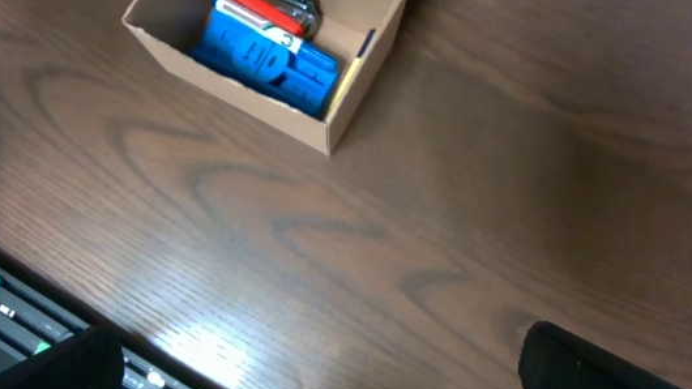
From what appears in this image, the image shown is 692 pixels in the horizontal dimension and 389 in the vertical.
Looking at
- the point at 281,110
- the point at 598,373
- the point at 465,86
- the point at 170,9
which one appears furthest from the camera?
the point at 465,86

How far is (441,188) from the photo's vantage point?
418 millimetres

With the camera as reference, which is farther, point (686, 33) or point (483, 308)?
point (686, 33)

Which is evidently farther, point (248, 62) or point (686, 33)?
point (686, 33)

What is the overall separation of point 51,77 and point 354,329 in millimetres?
404

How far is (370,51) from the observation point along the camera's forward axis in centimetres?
32.7

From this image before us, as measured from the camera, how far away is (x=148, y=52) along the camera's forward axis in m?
0.43

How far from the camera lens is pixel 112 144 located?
16.34 inches

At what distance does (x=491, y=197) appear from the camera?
41.8 centimetres

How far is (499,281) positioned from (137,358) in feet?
1.12

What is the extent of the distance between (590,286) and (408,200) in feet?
0.61

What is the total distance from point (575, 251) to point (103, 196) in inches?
18.16

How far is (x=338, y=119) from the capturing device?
35.5 cm

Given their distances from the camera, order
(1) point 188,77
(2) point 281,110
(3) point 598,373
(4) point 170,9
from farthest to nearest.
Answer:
(1) point 188,77
(4) point 170,9
(2) point 281,110
(3) point 598,373

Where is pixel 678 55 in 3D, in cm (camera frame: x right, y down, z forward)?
(33.2, -13.9, 44.6)

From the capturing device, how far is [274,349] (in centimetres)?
39.1

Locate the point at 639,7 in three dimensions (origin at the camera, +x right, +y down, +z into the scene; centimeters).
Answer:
(29.8, -19.1, 45.3)

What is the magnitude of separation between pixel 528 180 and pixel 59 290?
18.47 inches

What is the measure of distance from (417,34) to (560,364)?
411 millimetres

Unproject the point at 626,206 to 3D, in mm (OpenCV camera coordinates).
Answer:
(267, 12, 421)

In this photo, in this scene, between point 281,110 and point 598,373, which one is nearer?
point 598,373

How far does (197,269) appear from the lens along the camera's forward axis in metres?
0.40

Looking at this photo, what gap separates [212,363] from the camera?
0.39 m
